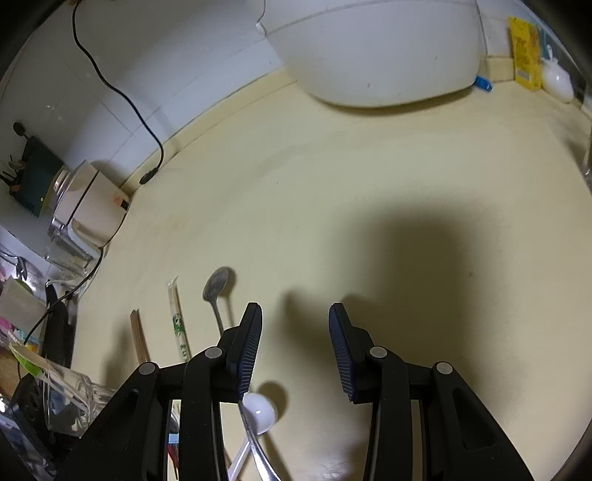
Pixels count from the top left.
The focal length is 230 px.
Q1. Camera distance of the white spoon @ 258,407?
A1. Approx. 11.0 cm.

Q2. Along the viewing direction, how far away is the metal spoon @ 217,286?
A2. Approx. 17.9 cm.

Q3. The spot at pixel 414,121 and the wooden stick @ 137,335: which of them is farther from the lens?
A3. The wooden stick @ 137,335.

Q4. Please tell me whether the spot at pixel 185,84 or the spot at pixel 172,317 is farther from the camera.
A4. The spot at pixel 185,84.

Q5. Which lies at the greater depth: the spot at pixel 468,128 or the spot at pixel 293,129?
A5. The spot at pixel 293,129.

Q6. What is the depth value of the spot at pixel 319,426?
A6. Approx. 9.7 cm.

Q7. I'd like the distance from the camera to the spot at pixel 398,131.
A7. Approx. 17.9 cm.

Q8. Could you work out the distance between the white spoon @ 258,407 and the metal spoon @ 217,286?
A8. Approx. 10.2 cm.

